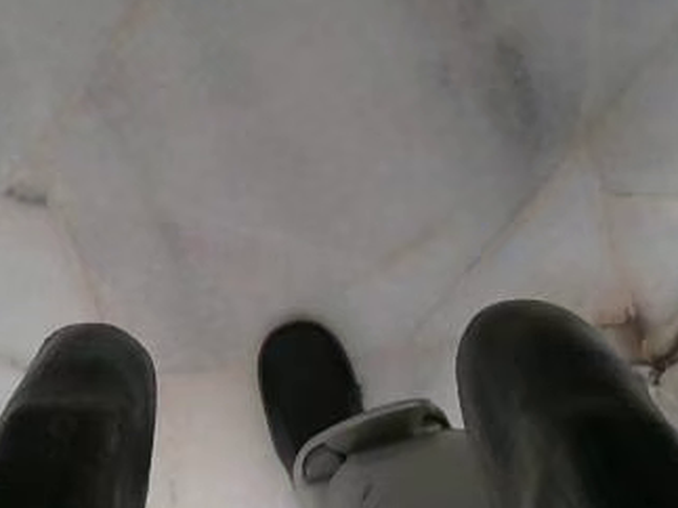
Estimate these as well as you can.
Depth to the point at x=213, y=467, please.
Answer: 0.63 meters
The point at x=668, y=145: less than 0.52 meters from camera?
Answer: No
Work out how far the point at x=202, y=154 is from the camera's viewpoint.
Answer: 0.63 meters
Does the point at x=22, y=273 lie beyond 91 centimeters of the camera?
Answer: No
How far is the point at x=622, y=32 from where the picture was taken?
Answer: 0.65 meters
